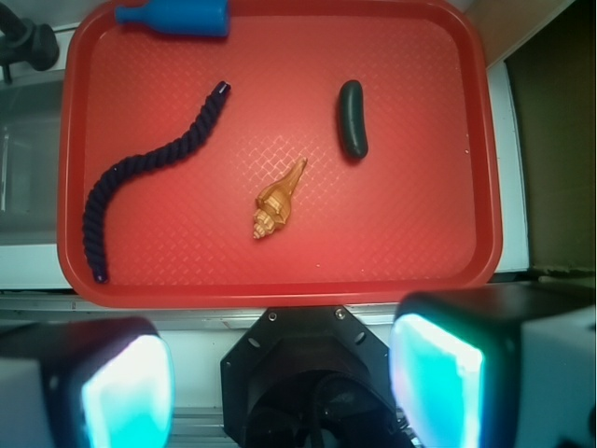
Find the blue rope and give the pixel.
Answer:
(145, 169)

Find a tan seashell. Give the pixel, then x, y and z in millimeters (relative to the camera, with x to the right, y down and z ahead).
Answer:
[277,201], at (-5, -23, 262)

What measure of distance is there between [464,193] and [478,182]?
0.056 feet

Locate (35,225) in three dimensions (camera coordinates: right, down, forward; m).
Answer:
(-0.239, -0.003, 0.280)

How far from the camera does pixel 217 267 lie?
28.0 cm

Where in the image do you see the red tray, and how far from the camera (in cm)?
(279, 271), 28.1 cm

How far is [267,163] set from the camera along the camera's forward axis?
0.286 metres

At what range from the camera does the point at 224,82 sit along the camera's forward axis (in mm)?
274

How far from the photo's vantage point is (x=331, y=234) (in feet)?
0.931

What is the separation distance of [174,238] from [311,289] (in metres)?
0.132

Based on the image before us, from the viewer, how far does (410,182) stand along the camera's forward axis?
0.288 meters

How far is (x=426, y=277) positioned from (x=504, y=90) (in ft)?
0.694

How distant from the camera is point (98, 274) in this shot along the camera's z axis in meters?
0.268

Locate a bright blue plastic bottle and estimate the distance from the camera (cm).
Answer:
(176, 18), 27.0 cm

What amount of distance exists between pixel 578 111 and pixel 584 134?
21 mm

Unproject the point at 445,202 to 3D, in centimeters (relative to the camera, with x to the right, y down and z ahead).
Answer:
(15.4, -2.5, 28.8)

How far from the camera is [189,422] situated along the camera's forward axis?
272 millimetres

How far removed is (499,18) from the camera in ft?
0.853
